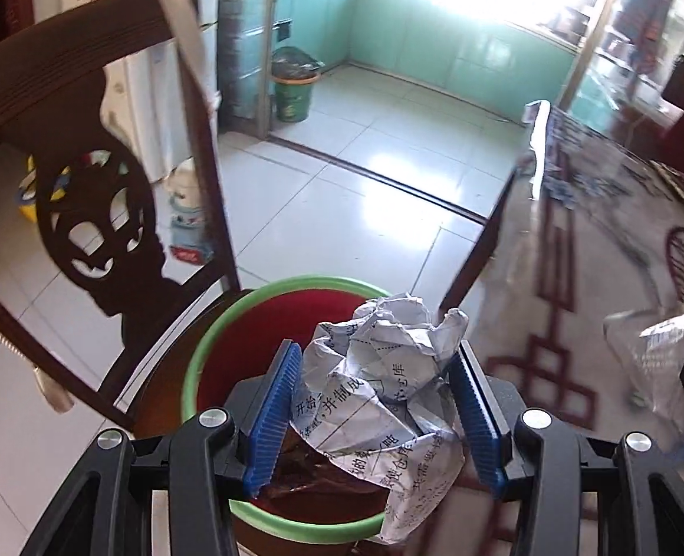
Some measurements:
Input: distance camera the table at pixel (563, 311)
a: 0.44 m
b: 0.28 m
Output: b
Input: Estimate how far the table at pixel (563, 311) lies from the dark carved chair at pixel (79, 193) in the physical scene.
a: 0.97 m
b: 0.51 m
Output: b
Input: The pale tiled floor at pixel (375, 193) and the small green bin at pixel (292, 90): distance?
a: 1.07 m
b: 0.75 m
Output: b
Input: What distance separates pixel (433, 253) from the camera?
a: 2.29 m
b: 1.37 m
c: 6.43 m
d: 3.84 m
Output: b
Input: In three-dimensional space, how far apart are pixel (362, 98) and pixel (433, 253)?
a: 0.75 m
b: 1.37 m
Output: b
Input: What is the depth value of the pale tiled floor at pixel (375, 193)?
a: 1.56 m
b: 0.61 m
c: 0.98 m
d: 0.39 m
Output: a
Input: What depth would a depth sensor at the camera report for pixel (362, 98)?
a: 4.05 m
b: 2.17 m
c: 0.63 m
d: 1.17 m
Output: b
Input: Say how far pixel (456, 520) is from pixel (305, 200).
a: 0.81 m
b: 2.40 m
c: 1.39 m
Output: c
